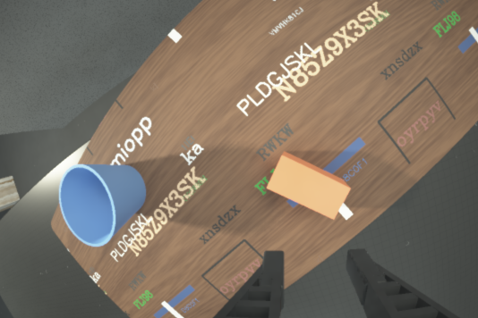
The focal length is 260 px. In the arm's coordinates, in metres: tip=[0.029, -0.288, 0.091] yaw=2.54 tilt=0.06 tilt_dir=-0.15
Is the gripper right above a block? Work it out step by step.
Block: pixel (309, 185)
Going straight down, the gripper lands at: (306, 195)
Gap right in the picture ≈ 0.002 m
Gap up in the picture ≈ 0.009 m
Picture right, in the arm's axes = (cos(yaw), sin(yaw)) = (cos(2.54), sin(2.54)) = (-0.824, 0.566)
Picture up, in the arm's axes = (-sin(yaw), cos(yaw)) = (-0.566, -0.824)
Move = gap right * picture right + gap up * picture up = 0.002 * (-0.824, 0.566) + 0.009 * (-0.566, -0.824) = (-0.007, -0.006) m
Goal = tip + move = (0.029, -0.288) + (-0.007, -0.006) = (0.022, -0.294) m
Length of the move = sqrt((-0.007)^2 + (-0.006)^2) = 0.009 m
Lined up (within 0.02 m)? 0.009 < 0.02, so yes
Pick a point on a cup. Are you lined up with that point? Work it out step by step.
Cup: pixel (94, 200)
Going straight down, the gripper lands at: (306, 195)
Gap right in the picture ≈ -0.249 m
Gap up in the picture ≈ -0.012 m
Picture right, in the arm's axes = (cos(yaw), sin(yaw)) = (cos(2.54), sin(2.54)) = (-0.824, 0.566)
Picture up, in the arm's axes = (-sin(yaw), cos(yaw)) = (-0.566, -0.824)
Move = gap right * picture right + gap up * picture up = -0.249 * (-0.824, 0.566) + (-0.012) * (-0.566, -0.824) = (0.212, -0.131) m
Goal = tip + move = (0.029, -0.288) + (0.212, -0.131) = (0.241, -0.419) m
Length of the move = sqrt(0.212^2 + (-0.131)^2) = 0.249 m
Lined up (within 0.02 m)? 0.249 >= 0.02, so no
